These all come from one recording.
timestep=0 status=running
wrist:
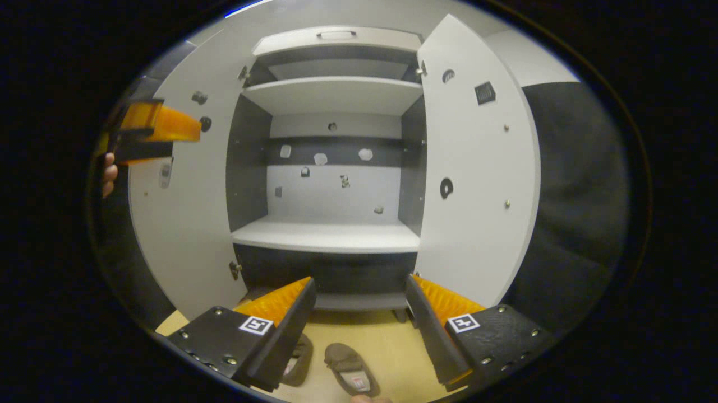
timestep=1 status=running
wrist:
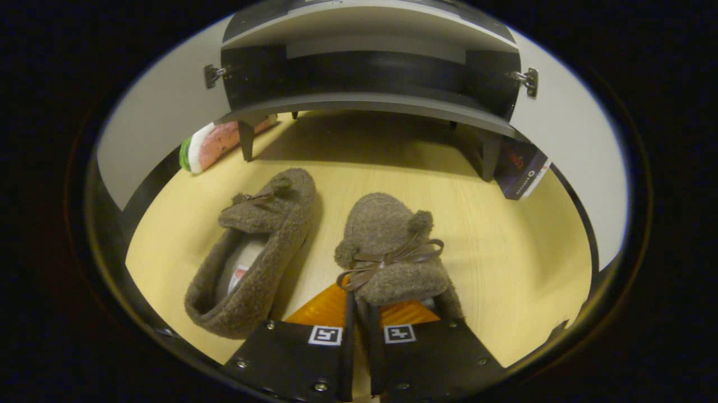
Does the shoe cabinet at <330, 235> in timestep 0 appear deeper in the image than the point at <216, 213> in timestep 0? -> yes
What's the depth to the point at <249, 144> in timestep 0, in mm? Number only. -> 444
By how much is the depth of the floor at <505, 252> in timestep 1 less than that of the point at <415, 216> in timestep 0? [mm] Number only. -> 332
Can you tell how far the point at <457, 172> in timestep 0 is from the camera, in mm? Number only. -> 251
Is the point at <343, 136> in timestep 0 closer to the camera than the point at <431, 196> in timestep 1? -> no
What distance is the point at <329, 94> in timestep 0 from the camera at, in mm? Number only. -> 418
